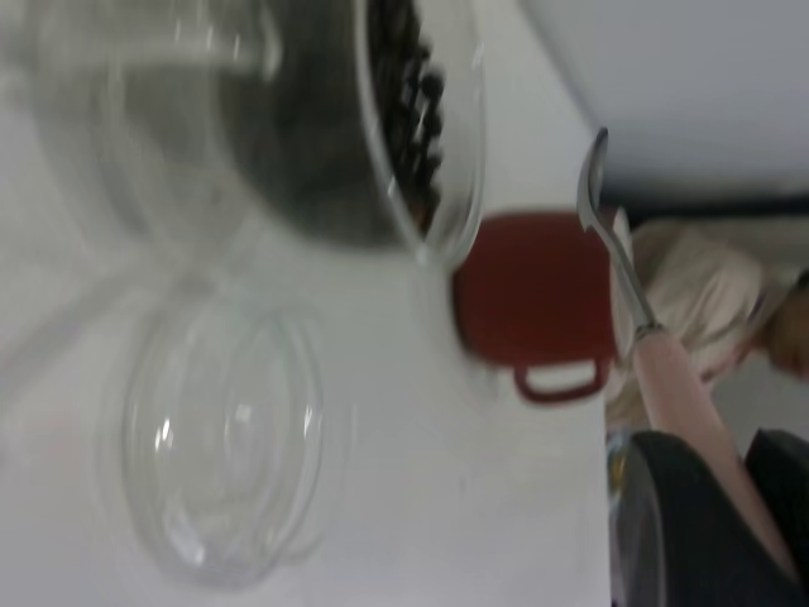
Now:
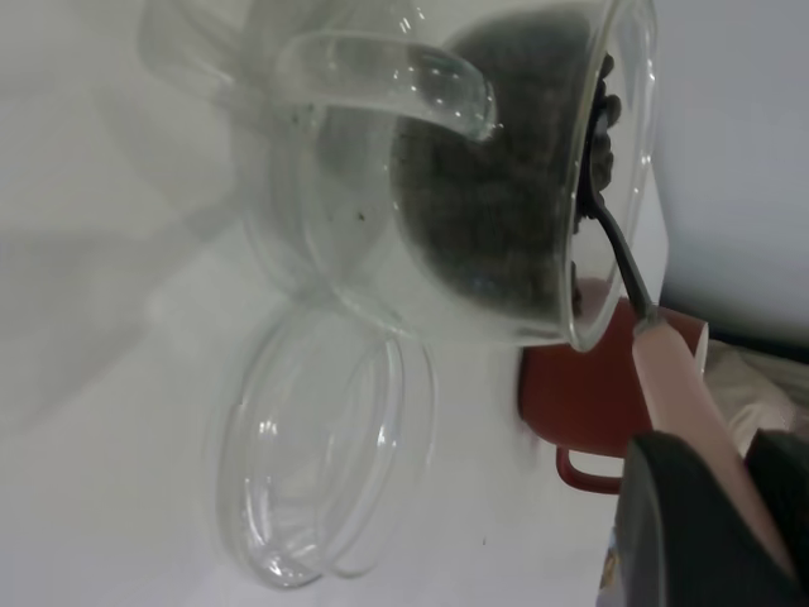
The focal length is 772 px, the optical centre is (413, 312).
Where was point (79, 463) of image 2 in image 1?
out of view
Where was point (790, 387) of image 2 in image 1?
[747, 248]
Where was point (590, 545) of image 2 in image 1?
[585, 450]
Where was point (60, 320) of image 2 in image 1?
out of view
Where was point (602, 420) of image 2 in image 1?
[540, 334]
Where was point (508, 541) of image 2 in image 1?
[490, 470]
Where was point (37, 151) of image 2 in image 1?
out of view
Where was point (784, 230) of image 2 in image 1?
[696, 100]
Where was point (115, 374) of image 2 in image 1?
out of view
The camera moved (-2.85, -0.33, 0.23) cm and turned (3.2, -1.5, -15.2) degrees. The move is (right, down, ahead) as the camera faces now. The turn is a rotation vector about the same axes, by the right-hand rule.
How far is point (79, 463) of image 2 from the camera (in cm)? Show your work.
Same point in image 1: out of view, so can't triangulate
Depth by eye ≈ 15.9 cm
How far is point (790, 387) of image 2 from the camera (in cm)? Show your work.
Same point in image 1: (747, 248)
Lens distortion: small
Without the rotation = (747, 248) rotated by (-3.2, 1.5, 15.2) degrees = (771, 384)
Shift in x = 771 - 790 = -19 px
Pixels from centre = 771 - 413 = 358 px
Depth = (focal length × move right - pixels from centre × move ahead) / shift = (772 × (-2.85) - 358 × 0.23) / (-19) = (-2200.2 - 82.34) / (-19) = -2282.54 / (-19) = 120.1 cm
